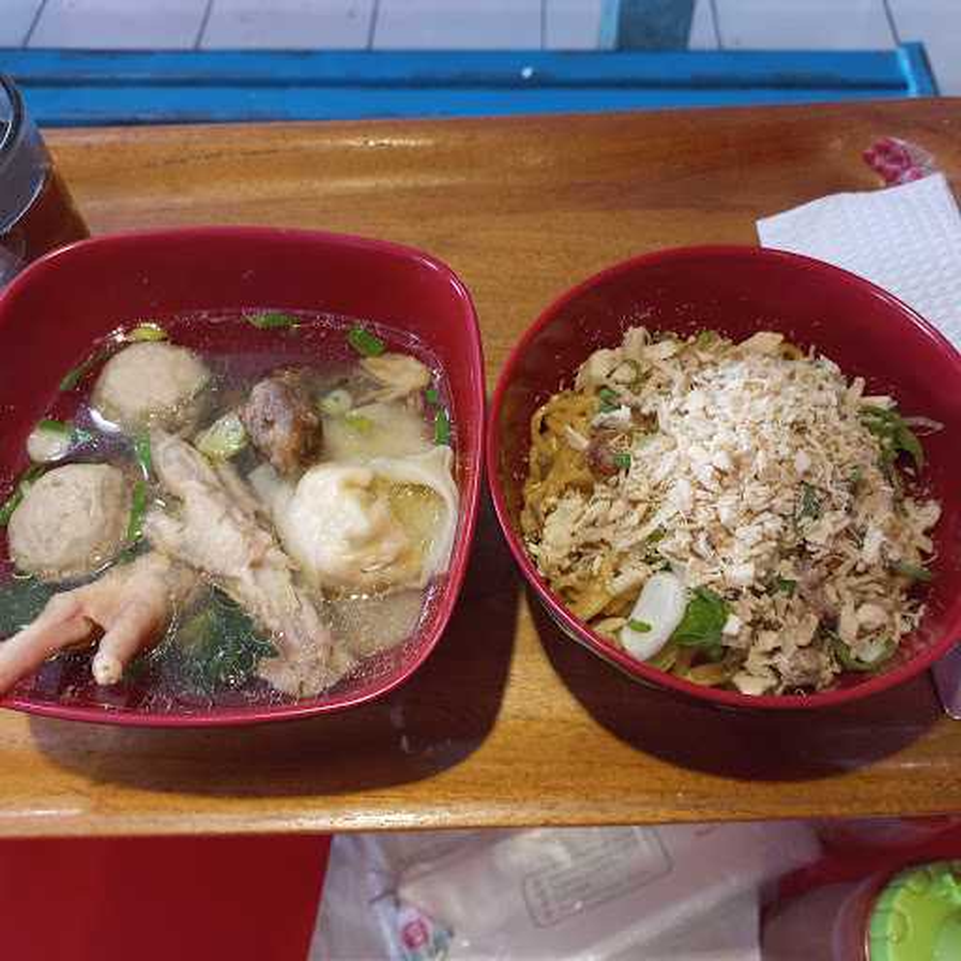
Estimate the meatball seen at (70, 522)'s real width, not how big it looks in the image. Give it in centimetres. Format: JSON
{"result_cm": 4.3}
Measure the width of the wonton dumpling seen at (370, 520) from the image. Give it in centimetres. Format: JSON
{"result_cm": 3.8}
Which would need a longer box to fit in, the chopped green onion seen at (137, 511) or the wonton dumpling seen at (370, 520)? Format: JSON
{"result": "wonton dumpling"}
